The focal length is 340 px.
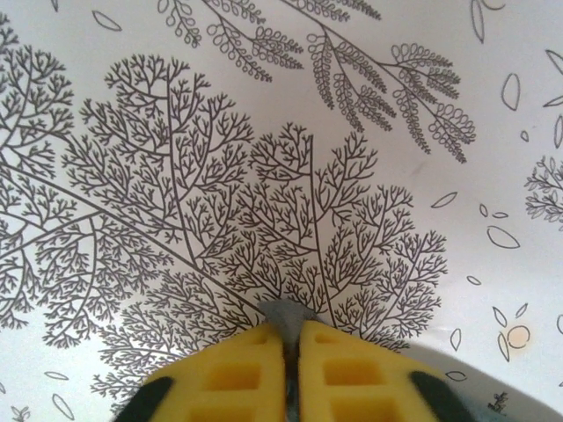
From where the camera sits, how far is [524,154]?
9.0 centimetres

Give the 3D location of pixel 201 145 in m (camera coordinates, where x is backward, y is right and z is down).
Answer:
(-0.083, -0.020, -0.016)

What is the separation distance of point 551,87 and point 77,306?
134 mm

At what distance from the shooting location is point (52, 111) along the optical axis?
0.079 metres

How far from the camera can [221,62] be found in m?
0.079

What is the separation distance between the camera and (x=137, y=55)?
78 millimetres

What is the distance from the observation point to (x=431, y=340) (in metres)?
0.098

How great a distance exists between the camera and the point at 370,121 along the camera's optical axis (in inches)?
3.34

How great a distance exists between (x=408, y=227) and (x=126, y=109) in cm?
7.6

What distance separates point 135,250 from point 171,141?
0.094 feet

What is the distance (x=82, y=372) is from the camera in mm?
92

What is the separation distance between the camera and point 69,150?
0.081m

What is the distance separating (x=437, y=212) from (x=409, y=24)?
0.155ft

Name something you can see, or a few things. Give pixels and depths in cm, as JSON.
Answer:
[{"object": "white cloth", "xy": [265, 132], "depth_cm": 8.3}]

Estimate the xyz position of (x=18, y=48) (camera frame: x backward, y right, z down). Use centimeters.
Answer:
(-7.6, -5.9, -3.6)
